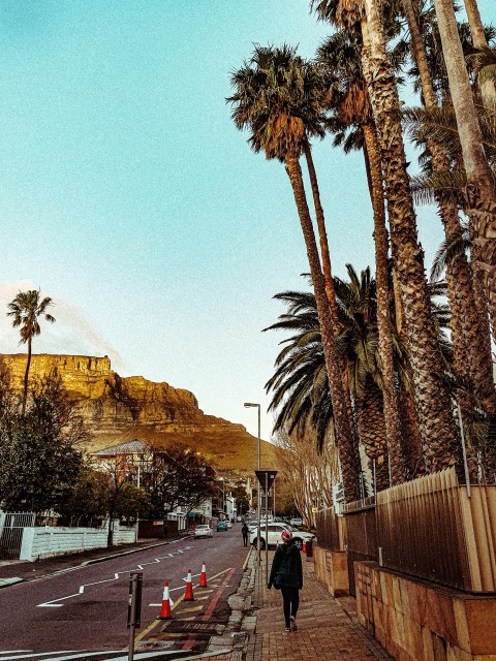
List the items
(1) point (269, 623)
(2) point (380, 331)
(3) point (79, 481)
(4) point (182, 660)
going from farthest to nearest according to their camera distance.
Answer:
1. (3) point (79, 481)
2. (2) point (380, 331)
3. (1) point (269, 623)
4. (4) point (182, 660)

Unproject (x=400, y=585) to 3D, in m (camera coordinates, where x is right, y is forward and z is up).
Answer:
(1.71, 6.18, -2.86)

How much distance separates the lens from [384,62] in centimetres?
1129

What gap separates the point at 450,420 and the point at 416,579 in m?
3.62

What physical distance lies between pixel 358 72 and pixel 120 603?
693 inches

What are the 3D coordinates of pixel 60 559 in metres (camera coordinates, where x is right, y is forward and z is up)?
(-9.08, 26.66, -11.09)

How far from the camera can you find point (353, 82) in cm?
1891

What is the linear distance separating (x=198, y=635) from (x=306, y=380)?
13.7 m

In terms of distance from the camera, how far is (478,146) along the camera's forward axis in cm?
832

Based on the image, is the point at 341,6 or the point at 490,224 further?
the point at 341,6

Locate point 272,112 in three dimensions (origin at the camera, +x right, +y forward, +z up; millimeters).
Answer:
(817, 18516, 7353)

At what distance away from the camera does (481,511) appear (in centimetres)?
470

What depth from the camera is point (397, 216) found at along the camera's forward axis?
979 cm

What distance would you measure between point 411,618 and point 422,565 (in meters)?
0.53

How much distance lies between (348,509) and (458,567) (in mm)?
8249

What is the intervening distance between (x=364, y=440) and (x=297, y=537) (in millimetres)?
16121

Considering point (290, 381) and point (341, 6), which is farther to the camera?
point (290, 381)

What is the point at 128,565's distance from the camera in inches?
962

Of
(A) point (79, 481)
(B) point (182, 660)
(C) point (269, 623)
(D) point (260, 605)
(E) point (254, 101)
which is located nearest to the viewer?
(B) point (182, 660)

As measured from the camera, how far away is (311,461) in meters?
45.2

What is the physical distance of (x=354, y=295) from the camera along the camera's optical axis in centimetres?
2161

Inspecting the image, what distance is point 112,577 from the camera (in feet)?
61.4

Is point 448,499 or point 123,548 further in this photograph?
point 123,548
